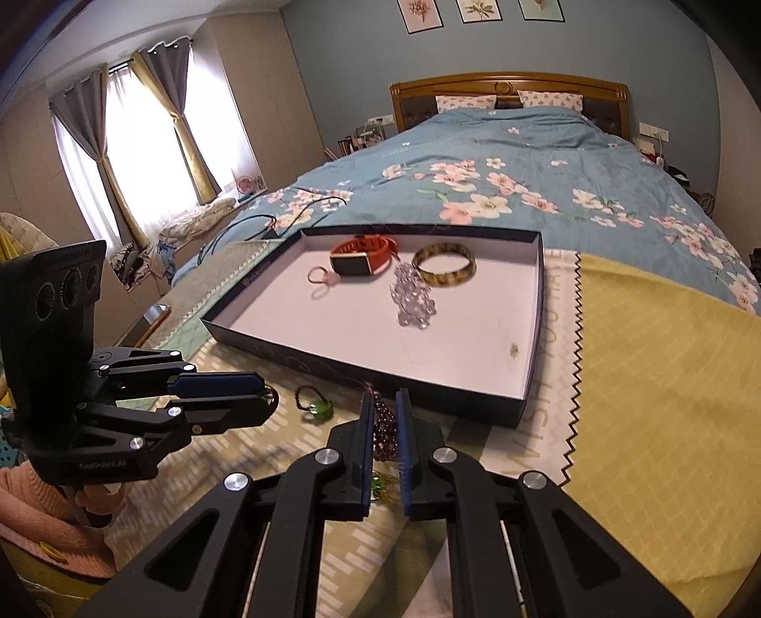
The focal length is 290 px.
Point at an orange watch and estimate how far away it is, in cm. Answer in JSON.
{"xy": [360, 256], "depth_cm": 28.1}
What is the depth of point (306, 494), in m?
0.064
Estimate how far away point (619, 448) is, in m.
0.117
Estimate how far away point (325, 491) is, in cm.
7.0
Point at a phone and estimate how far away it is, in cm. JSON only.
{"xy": [157, 314], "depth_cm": 36.7}
